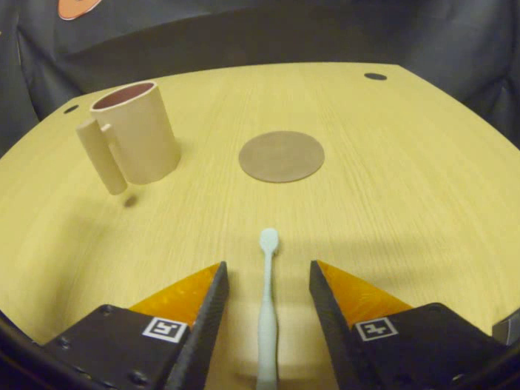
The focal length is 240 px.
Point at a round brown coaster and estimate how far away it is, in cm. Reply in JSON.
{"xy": [282, 156], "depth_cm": 26.4}
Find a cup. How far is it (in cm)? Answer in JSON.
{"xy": [136, 135], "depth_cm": 19.9}
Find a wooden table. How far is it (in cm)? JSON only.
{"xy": [424, 183], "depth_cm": 20.8}
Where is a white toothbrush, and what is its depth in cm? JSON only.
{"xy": [267, 309], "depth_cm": 11.6}
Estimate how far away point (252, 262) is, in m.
0.16
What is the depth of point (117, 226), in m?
0.18
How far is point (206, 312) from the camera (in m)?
0.08
